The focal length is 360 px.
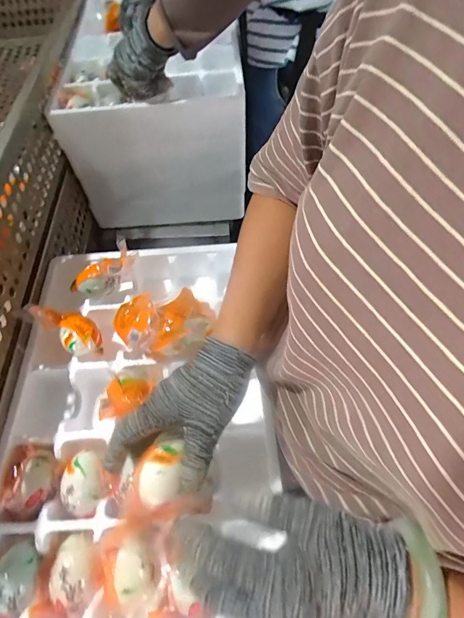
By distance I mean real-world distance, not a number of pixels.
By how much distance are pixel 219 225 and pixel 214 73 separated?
0.264m

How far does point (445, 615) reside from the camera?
0.716 ft

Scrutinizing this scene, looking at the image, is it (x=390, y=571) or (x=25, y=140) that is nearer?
(x=390, y=571)

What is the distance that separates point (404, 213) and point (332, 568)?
0.206m

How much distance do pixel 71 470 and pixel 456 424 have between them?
1.168 ft

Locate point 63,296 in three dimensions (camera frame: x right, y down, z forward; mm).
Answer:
(-247, -18, 523)

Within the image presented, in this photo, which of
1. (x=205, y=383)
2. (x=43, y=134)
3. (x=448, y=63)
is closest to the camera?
(x=448, y=63)

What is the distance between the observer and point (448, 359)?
175 millimetres

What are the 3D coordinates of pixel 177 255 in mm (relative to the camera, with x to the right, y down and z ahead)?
(-80, -77, 517)

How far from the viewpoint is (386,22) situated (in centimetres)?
19.1

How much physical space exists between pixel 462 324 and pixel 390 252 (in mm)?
46

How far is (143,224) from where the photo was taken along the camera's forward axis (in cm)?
72.1

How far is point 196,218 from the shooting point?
71.7 cm

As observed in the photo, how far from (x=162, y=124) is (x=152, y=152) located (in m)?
0.050

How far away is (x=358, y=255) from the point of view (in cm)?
19.9

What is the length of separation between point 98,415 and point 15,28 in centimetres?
100.7

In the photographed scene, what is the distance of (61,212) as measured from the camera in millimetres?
566

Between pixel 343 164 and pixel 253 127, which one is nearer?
pixel 343 164

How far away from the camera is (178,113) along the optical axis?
0.527m

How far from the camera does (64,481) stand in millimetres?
373

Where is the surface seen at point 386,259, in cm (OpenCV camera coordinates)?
(7.9, -2.6, 18.9)

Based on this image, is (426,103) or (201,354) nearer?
(426,103)

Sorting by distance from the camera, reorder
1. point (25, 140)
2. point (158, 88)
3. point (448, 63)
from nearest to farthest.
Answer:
point (448, 63) < point (25, 140) < point (158, 88)
